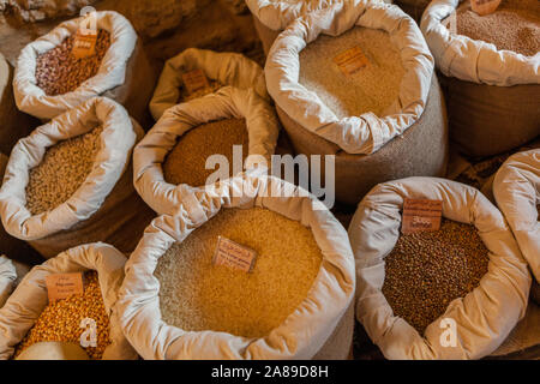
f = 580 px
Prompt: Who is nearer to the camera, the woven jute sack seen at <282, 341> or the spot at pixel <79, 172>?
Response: The woven jute sack seen at <282, 341>.

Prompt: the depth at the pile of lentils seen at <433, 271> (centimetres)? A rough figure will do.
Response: 119 cm.

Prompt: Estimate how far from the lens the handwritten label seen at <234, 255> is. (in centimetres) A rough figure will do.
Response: 117 cm.

